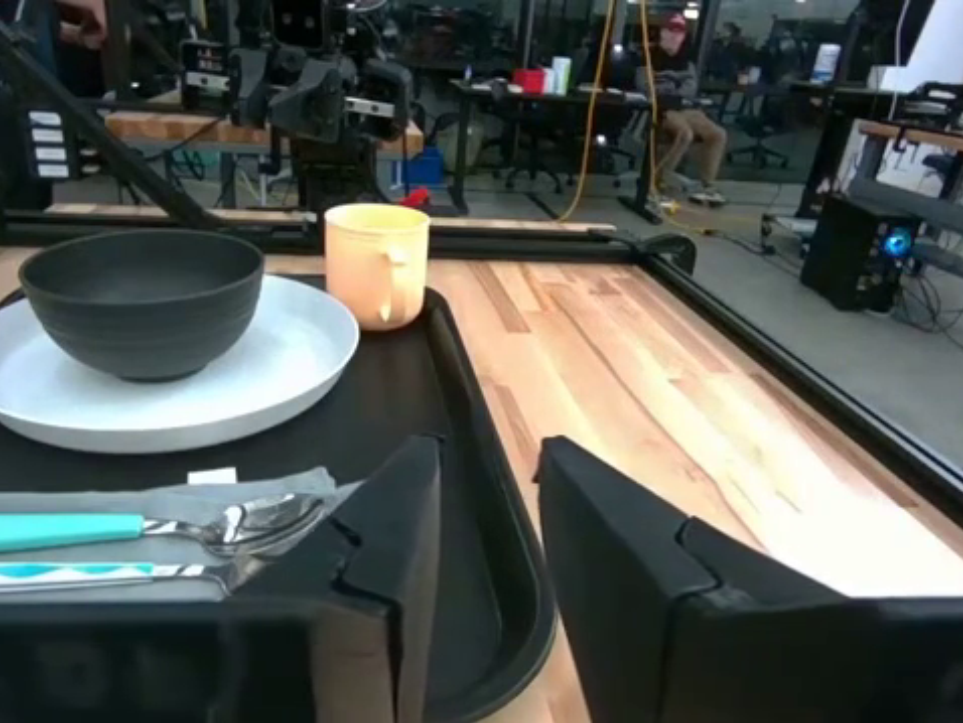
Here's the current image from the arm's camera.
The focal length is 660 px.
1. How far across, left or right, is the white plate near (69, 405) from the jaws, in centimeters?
That's 23.7cm to the left.
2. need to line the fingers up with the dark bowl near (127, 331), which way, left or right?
The dark bowl near (127, 331)? left.
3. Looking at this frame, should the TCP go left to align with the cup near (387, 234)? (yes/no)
Yes
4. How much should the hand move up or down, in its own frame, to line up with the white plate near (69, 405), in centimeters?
The gripper should go 10.9cm down.
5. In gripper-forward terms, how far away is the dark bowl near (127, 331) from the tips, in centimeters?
That'd be 25.8cm.
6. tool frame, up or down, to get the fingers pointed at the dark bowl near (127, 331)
Move the gripper down.
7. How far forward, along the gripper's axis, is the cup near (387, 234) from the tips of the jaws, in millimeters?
Looks like 401mm.
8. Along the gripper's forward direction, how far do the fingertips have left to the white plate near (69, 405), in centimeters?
The white plate near (69, 405): 26.8cm.
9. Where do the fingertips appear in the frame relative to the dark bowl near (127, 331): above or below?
In the frame, the fingertips are below the dark bowl near (127, 331).
